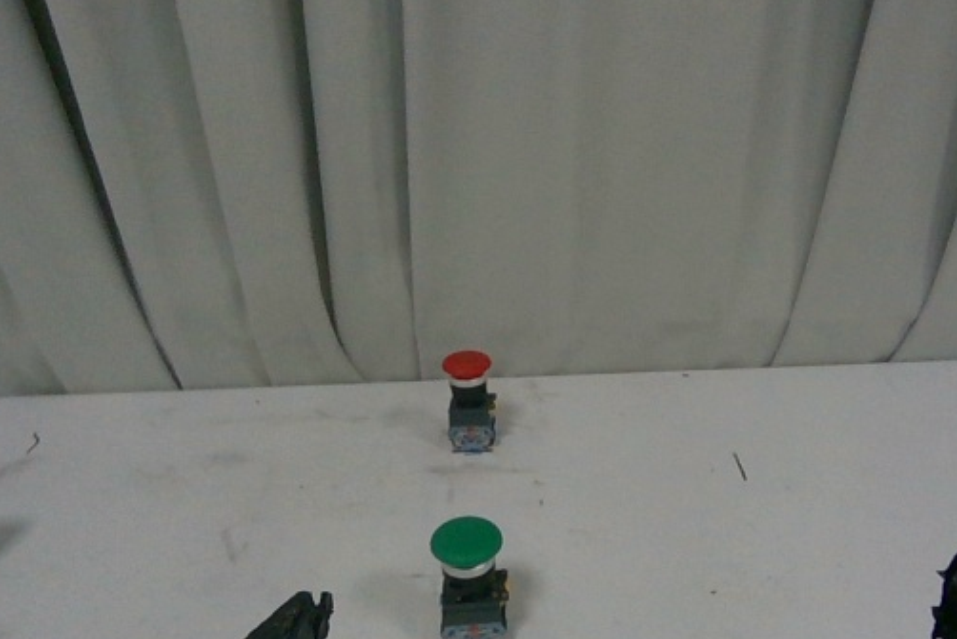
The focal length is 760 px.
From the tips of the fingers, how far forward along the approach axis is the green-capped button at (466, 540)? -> 23.7 cm.
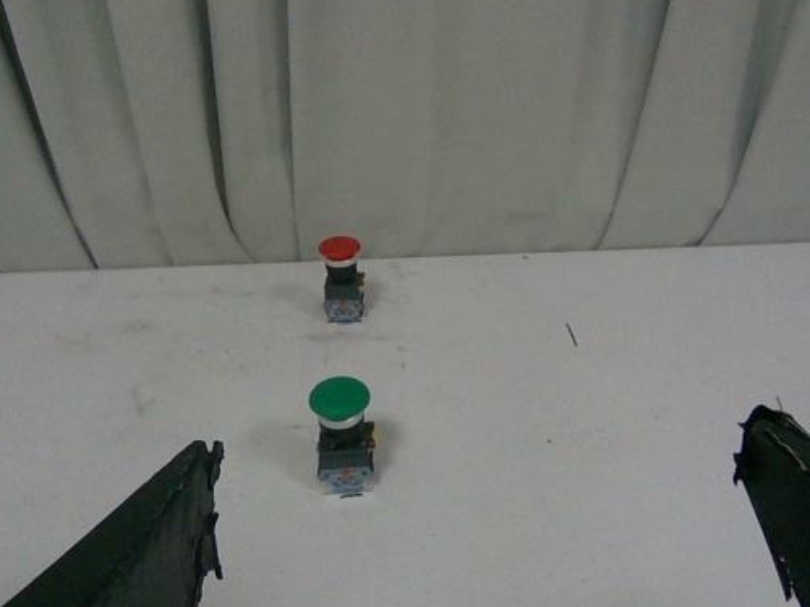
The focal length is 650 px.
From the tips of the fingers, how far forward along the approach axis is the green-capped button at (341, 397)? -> 23.8 cm.
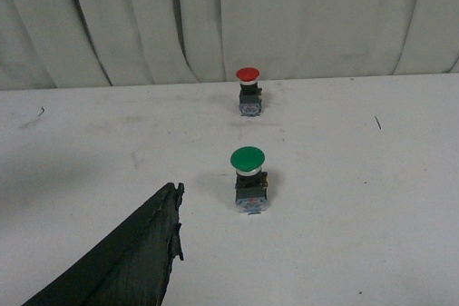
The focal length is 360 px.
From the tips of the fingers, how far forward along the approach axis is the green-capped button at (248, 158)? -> 23.7 cm.
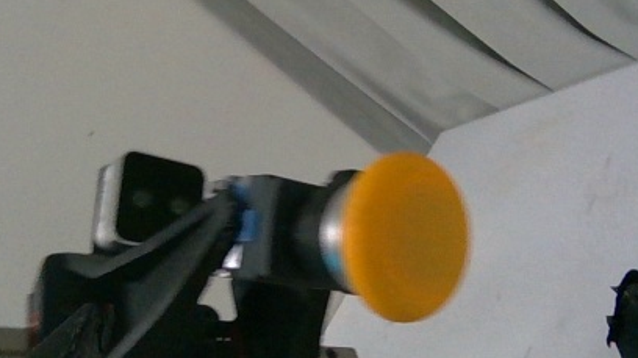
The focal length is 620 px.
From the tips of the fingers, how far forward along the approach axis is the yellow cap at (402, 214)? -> 3.3 cm.
